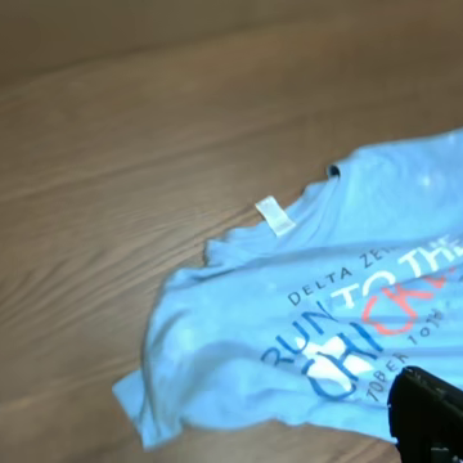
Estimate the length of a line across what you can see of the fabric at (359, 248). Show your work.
Real span: about 33.7 cm
Endpoints: (359, 149), (359, 431)
Span in pixels = 431 - 149 = 282 px
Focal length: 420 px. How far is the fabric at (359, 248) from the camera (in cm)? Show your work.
Depth = focal length * real span / span in pixels = 420 * 33.7 / 282 = 50.2 cm
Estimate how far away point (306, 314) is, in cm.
47.3
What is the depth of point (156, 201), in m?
0.496
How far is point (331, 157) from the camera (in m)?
0.542
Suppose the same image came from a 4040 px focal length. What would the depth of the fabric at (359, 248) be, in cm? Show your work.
Depth = focal length * real span / span in pixels = 4040 * 33.7 / 282 = 482.8 cm
